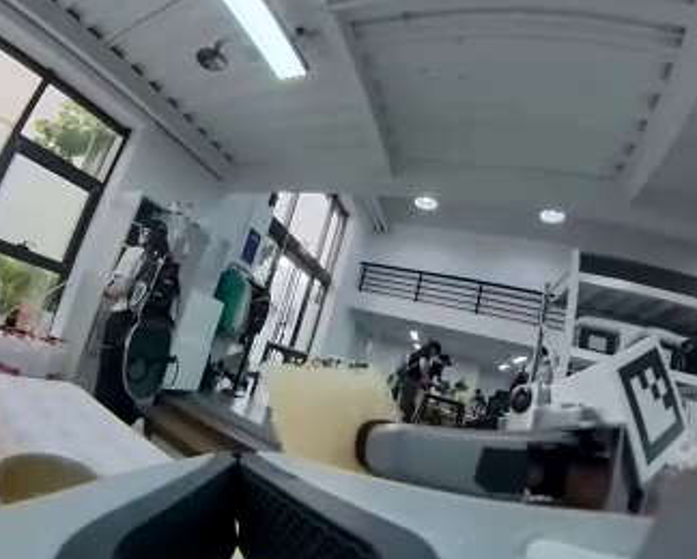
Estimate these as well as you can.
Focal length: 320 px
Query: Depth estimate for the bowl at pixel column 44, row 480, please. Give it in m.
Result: 0.2 metres
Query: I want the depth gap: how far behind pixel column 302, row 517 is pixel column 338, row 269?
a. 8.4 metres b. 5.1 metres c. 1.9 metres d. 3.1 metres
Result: b
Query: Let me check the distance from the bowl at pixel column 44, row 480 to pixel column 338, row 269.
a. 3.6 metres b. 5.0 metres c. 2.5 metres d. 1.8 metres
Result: b
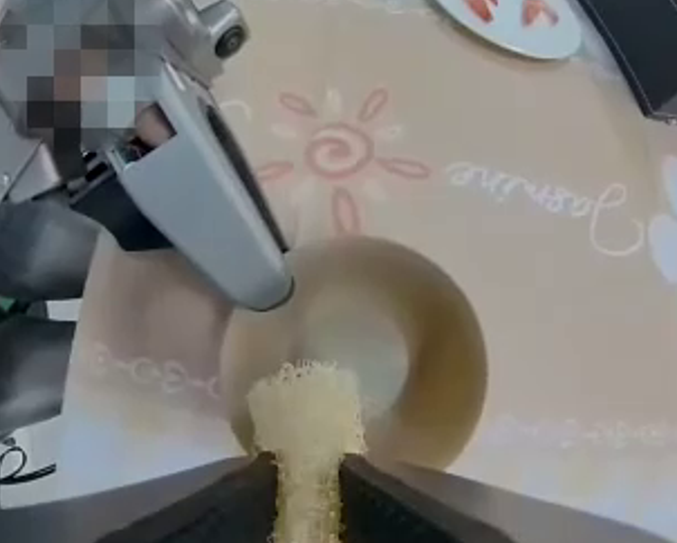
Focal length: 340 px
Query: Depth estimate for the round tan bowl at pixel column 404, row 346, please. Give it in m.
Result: 0.2 metres
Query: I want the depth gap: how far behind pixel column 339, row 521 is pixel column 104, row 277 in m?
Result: 0.1 metres
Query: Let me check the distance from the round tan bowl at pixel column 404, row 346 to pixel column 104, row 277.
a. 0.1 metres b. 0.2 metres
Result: b
